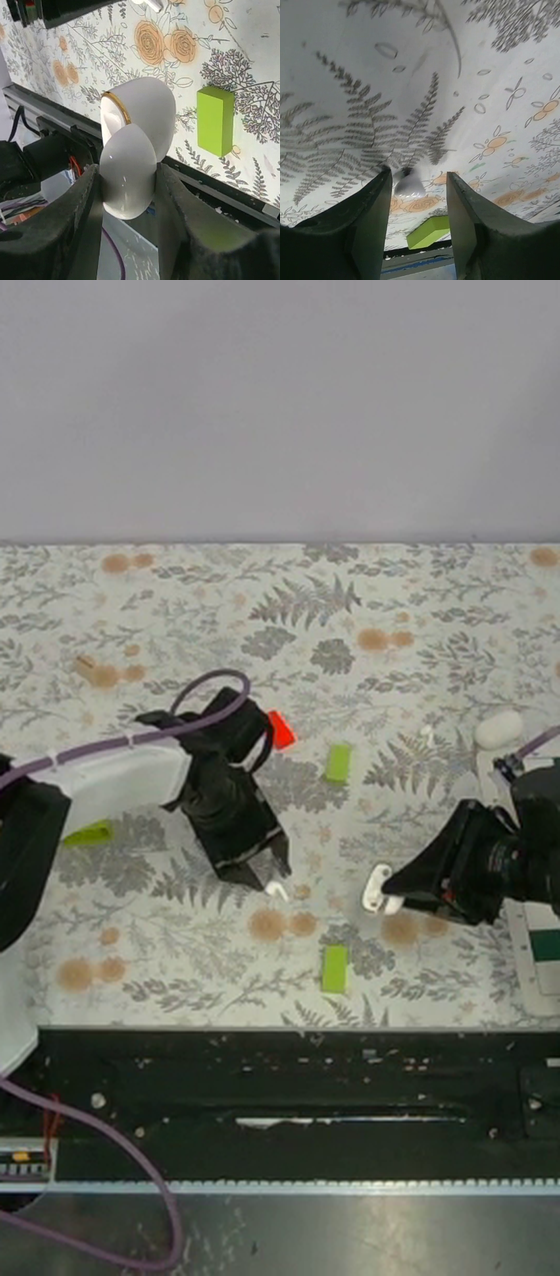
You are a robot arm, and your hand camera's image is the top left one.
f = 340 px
Operator: What's the straight distance from the lime-green block at [216, 120] over to the charging case at [133, 121]? Use centimetres.
Robot: approximately 13.1 cm
Operator: Roughly how far is the spot at pixel [162, 146] from the spot at pixel [259, 198] in the actual scene? Use centimetres.
Robot: approximately 15.3 cm
Operator: Find which of the charging case at [133, 121] and the lime-green block at [216, 120] lies farther from the camera.
Robot: the lime-green block
Operator: Checking: how far is the spot at pixel [276, 136] from the spot at pixel [95, 4]? Use centimetres.
Robot: approximately 17.0 cm
Operator: need distance the spot at pixel [115, 237] to the spot at pixel [213, 210]
Use centimetres.
Robot: approximately 49.8 cm
Operator: Less than 11 cm between the lens and the spot at pixel [95, 4]?
Robot: no
